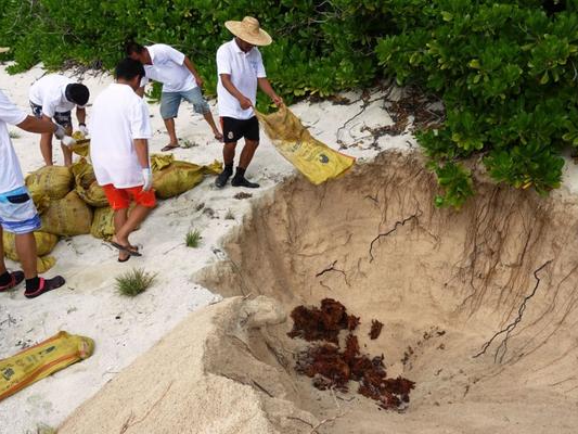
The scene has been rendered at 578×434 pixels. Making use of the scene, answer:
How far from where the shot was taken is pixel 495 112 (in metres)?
4.94

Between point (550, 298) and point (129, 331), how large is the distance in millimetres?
3676

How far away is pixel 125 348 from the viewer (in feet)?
12.7

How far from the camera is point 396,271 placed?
5747mm

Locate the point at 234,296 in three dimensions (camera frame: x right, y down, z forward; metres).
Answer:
(-0.44, 0.64, 4.26)

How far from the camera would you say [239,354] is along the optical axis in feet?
10.7

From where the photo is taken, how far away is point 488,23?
15.5ft

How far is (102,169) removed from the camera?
4503mm

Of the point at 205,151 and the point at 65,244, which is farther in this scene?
the point at 205,151

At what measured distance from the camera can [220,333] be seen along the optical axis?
3310 mm

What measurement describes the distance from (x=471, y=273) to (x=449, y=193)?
3.08 ft

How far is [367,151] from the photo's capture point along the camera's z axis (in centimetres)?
584

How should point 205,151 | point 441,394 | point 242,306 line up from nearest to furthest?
point 242,306 < point 441,394 < point 205,151

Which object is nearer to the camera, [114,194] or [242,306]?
[242,306]

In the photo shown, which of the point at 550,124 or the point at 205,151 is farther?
the point at 205,151

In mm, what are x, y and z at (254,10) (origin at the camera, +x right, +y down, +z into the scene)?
(-487, -2886, 7400)

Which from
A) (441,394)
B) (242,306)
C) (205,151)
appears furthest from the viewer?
(205,151)

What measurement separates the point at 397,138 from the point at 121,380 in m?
3.87

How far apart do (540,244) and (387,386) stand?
1913mm

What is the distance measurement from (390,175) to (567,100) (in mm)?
1787

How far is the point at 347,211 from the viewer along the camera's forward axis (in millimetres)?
5874

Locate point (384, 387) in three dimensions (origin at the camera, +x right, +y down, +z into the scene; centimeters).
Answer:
(84, 151, 471)

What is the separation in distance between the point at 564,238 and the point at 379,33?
3.29 meters
